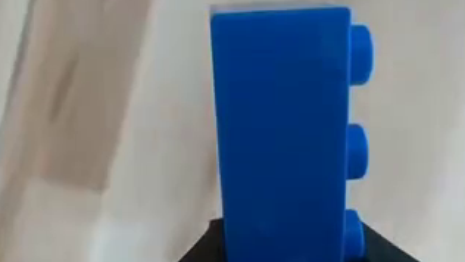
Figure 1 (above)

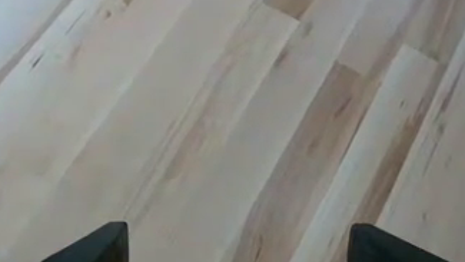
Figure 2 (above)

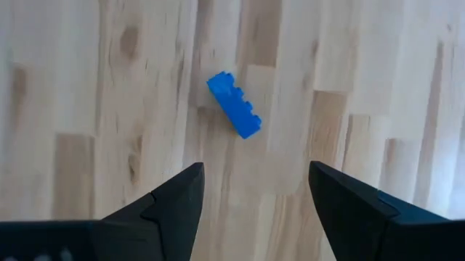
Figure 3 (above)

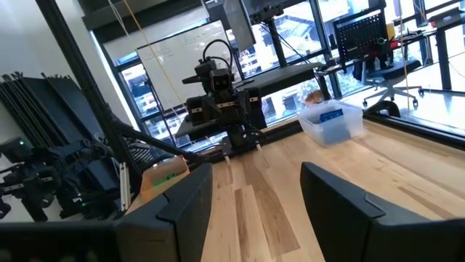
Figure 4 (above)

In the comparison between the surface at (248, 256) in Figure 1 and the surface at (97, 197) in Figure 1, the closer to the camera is the surface at (248, 256) in Figure 1.
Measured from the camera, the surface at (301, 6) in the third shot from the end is 42.6 cm away.
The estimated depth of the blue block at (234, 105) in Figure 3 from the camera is 22.4 cm.
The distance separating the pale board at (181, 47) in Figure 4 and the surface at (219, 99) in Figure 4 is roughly 295.7 cm.
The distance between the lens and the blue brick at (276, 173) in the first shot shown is 7.7 cm.
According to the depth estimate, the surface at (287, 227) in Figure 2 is 34.4 cm from the camera.
